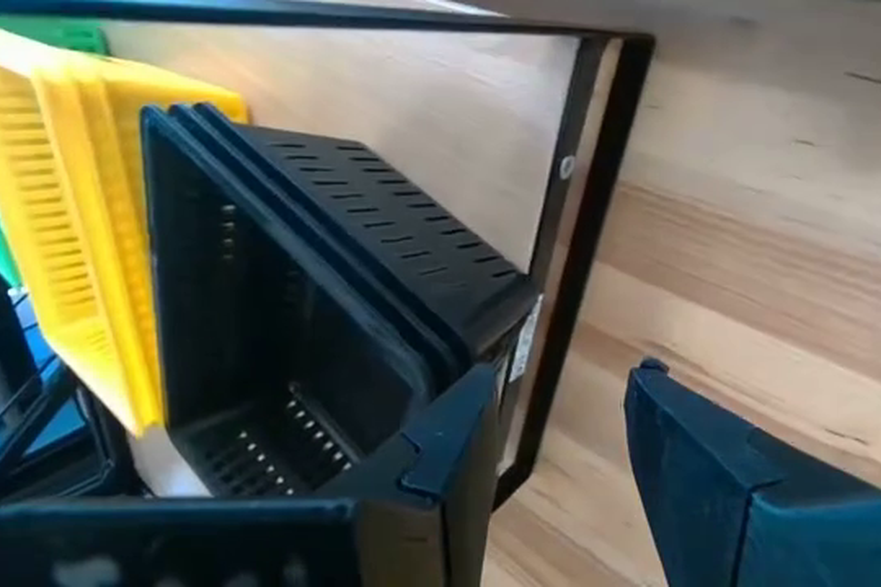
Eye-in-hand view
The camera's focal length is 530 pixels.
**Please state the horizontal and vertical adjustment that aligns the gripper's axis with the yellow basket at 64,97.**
left 15.7 centimetres; up 5.6 centimetres

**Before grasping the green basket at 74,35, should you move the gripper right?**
no

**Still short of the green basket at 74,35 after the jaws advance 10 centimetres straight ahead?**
yes

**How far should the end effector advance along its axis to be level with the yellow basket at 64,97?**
around 8.6 centimetres

